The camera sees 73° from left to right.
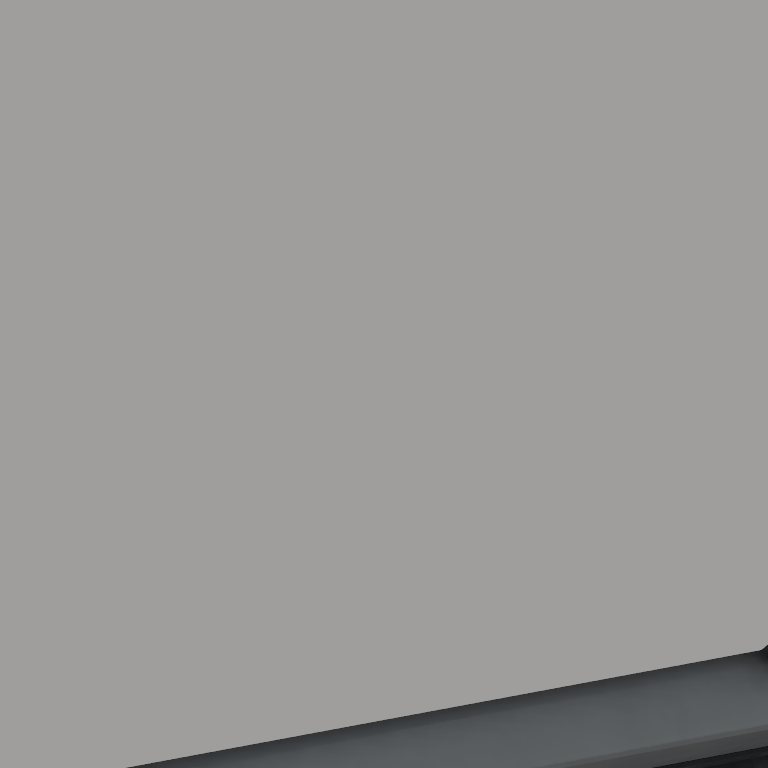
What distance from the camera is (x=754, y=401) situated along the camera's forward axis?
279mm

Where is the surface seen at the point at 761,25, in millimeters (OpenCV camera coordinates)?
(110, -105, 151)

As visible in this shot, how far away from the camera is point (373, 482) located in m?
0.285

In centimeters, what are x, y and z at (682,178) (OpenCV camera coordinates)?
(10.5, -7.2, 18.1)

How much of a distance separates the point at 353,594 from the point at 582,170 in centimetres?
31.9

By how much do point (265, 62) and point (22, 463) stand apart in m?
0.207

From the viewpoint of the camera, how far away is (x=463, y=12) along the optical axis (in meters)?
0.139

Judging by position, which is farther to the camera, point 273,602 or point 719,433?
point 273,602

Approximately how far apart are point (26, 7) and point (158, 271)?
7.6 cm

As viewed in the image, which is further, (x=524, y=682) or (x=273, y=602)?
(x=524, y=682)

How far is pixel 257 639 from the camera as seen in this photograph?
1.361 ft

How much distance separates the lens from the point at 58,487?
0.253 meters

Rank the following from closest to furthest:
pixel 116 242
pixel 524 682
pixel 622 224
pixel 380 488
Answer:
pixel 116 242, pixel 622 224, pixel 380 488, pixel 524 682

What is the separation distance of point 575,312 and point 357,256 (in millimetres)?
97

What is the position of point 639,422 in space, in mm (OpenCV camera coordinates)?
(138, 21, 279)

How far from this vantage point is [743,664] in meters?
0.638

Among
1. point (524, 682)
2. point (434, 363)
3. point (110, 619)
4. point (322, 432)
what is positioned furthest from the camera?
point (524, 682)

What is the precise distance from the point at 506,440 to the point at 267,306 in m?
0.147

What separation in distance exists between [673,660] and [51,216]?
75.8 cm

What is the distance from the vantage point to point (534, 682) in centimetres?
61.3

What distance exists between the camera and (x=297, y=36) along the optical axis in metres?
0.138

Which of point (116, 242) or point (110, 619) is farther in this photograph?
point (110, 619)

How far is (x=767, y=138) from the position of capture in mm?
175
